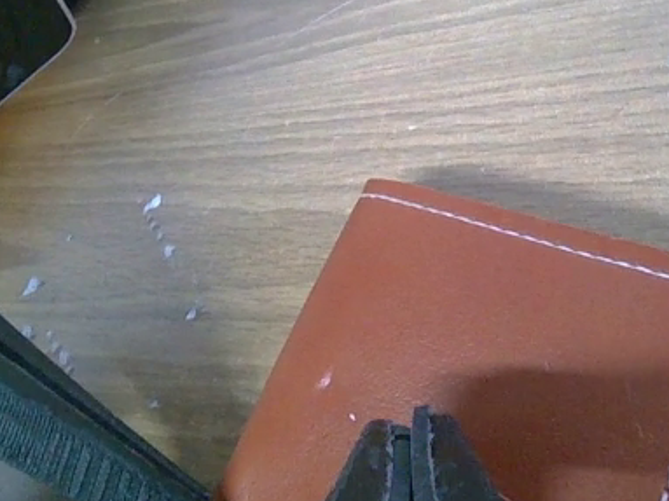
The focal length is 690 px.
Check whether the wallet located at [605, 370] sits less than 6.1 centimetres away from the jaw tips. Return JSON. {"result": true}
